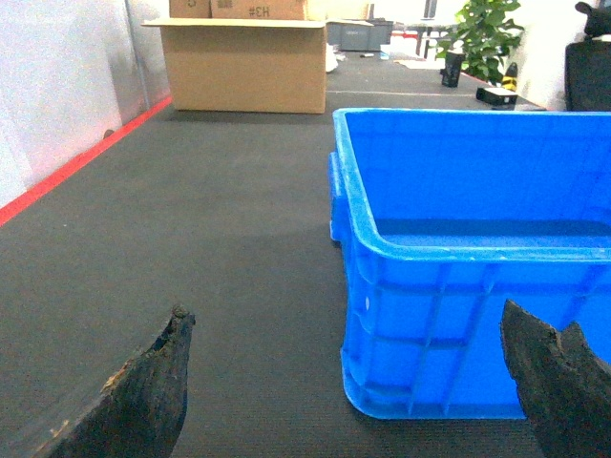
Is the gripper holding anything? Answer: No, the gripper isn't holding anything.
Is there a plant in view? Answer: Yes, at the top right.
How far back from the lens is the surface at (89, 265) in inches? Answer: Around 18.8 in.
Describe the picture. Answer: A large blue bin stands on a dark surface between two dark gripper fingers, with a cardboard box and a green plant in the background.
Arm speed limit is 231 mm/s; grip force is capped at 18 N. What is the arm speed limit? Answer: The arm speed limit is 231 mm/s.
